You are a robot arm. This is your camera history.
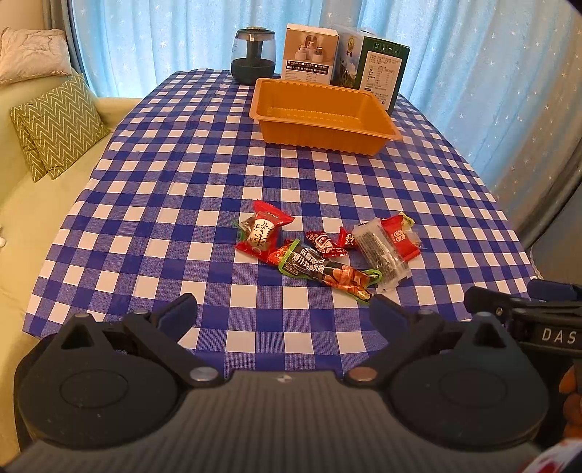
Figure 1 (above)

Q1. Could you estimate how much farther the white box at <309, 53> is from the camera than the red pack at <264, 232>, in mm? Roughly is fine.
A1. 286 mm

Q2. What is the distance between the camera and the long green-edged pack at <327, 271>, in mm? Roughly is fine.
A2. 293 mm

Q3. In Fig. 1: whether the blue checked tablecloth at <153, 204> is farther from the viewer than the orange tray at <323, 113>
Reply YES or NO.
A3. NO

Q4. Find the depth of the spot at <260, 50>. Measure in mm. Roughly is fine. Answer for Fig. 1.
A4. 640 mm

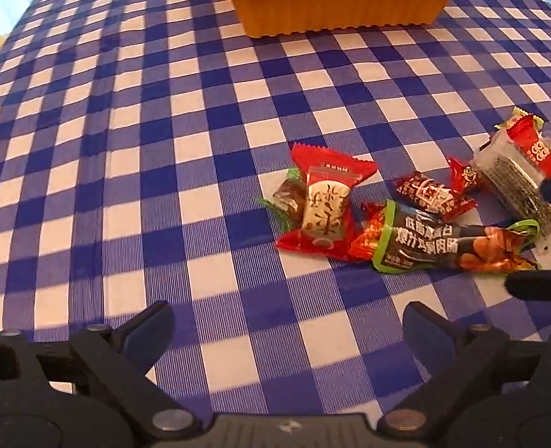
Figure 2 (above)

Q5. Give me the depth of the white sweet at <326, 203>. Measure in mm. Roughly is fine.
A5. 222 mm

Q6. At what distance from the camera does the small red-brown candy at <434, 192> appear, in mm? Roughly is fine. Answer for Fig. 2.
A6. 243 mm

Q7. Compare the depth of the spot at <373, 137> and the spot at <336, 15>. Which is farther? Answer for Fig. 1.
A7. the spot at <336, 15>

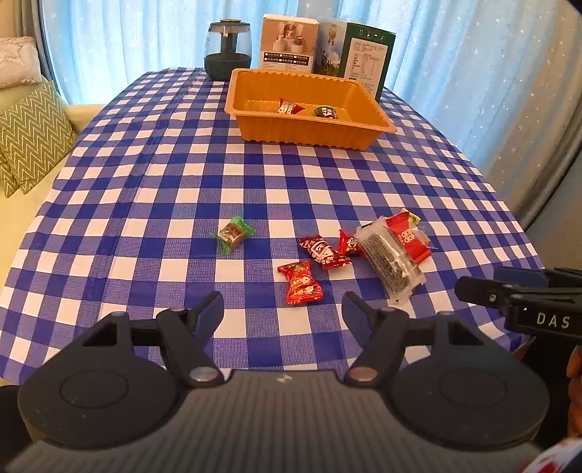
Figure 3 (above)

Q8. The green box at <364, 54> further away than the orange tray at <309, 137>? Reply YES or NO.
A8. YES

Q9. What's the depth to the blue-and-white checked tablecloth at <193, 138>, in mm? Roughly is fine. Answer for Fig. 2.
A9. 301 mm

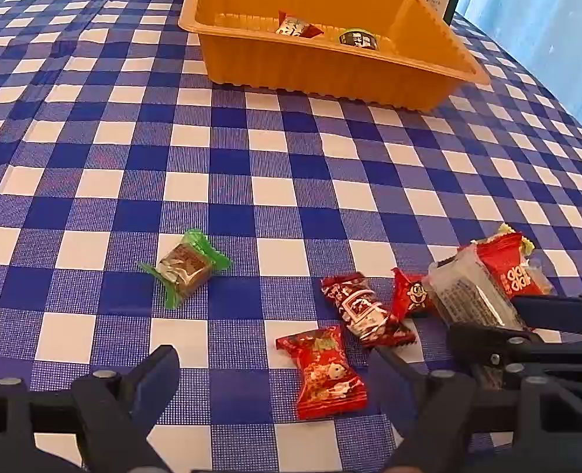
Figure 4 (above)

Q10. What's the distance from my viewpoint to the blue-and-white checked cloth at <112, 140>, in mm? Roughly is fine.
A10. 288 mm

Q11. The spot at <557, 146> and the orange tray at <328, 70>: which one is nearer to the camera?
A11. the orange tray at <328, 70>

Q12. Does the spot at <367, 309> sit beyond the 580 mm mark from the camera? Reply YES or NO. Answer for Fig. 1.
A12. NO

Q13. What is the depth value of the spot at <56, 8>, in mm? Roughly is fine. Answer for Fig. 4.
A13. 435 mm

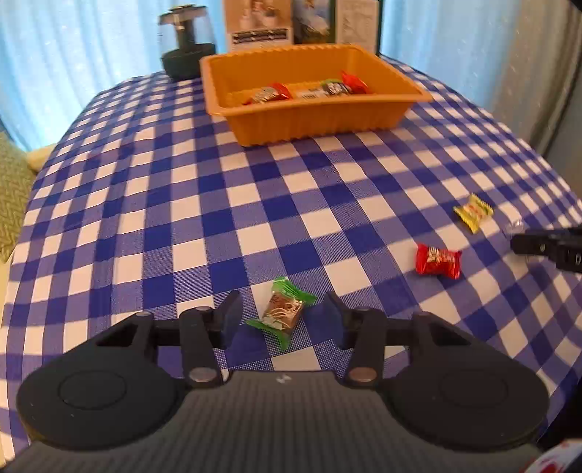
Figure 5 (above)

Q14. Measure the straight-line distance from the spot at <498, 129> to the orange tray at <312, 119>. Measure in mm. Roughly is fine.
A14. 382 mm

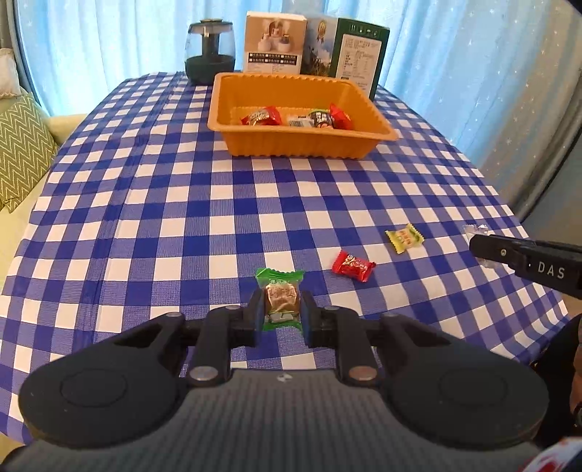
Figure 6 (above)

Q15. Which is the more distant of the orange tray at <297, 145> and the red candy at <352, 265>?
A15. the orange tray

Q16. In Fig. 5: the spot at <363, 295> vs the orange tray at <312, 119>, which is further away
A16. the orange tray at <312, 119>

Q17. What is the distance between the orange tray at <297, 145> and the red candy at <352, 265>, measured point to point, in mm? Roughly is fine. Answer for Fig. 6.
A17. 199 mm

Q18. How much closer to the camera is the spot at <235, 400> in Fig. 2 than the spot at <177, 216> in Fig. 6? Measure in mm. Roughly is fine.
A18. 102 mm

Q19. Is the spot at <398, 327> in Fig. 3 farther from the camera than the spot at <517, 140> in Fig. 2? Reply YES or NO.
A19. NO

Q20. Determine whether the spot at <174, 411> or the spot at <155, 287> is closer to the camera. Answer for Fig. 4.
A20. the spot at <174, 411>

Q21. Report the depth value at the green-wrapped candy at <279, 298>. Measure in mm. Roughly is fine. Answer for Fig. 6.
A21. 143 mm

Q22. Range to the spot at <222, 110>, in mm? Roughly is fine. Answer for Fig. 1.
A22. 555 mm

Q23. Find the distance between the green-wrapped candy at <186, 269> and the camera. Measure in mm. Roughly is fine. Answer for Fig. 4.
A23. 214 mm

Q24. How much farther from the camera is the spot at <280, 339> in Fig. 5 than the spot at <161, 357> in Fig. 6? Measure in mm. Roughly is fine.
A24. 93 mm

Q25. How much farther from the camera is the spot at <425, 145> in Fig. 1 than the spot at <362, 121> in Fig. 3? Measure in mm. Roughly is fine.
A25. 80 mm

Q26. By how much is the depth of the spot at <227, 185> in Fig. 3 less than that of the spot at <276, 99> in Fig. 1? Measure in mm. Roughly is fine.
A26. 222 mm

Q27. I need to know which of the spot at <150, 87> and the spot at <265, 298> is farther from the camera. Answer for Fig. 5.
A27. the spot at <150, 87>

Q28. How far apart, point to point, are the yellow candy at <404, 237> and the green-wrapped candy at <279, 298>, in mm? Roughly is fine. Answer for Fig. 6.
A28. 217 mm

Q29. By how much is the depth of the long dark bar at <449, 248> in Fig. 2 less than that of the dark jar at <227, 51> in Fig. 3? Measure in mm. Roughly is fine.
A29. 364 mm

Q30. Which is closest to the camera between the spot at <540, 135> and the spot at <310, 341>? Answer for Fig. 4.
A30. the spot at <310, 341>

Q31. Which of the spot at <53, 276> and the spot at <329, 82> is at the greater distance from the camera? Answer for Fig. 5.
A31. the spot at <329, 82>

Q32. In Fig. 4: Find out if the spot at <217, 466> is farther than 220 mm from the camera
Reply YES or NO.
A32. NO

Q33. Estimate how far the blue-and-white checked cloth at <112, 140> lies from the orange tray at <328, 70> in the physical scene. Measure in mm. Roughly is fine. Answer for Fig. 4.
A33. 184 mm

